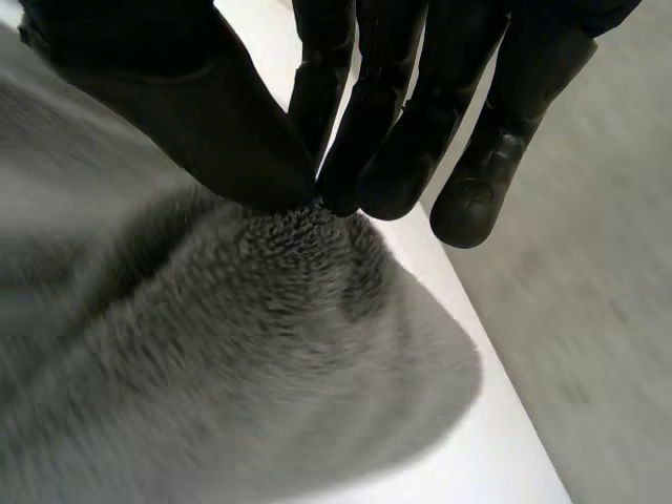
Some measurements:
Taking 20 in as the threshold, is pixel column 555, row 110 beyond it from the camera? Yes
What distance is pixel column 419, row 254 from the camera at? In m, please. Around 0.581 m
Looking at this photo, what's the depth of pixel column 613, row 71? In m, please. Around 0.572 m
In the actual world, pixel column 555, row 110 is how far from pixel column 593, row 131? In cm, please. Around 6.3 cm
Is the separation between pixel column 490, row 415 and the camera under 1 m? Yes
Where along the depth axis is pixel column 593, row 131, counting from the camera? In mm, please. Around 578 mm
